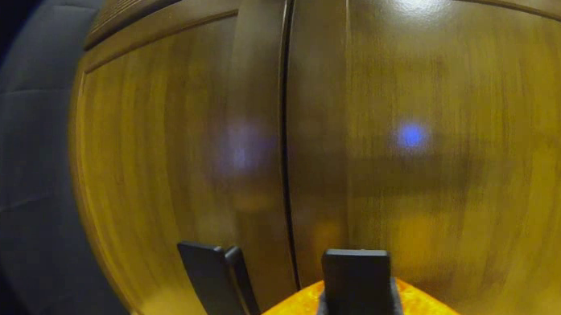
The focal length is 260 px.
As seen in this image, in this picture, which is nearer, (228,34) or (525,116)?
(525,116)

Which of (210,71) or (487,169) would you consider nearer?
(487,169)

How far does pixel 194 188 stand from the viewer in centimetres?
15.7

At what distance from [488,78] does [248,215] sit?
0.502 ft

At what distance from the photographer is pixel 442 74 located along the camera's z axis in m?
0.099

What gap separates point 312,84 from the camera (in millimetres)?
123

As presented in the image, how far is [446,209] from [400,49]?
0.094 metres

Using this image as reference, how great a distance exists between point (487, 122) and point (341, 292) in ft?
0.383

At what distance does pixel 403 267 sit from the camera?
0.116 m

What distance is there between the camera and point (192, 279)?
0.432 feet

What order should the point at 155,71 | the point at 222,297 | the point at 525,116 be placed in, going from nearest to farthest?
the point at 525,116 → the point at 222,297 → the point at 155,71

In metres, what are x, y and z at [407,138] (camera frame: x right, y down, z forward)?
(0.058, -0.011, 0.109)

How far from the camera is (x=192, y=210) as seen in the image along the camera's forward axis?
0.524ft

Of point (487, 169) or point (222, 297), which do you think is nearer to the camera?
point (487, 169)

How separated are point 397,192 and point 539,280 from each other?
0.126m

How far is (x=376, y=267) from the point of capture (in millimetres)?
96

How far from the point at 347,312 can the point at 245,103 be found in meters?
0.131

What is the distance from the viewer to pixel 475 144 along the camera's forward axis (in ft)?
0.315

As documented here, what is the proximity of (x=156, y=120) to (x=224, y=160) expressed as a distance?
6.5 centimetres

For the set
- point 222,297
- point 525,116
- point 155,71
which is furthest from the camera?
point 155,71

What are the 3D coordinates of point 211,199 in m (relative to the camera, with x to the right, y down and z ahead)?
(-0.043, 0.028, 0.153)

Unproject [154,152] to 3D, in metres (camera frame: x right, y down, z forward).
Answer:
(-0.090, -0.005, 0.167)

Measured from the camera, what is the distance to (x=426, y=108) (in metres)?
0.104
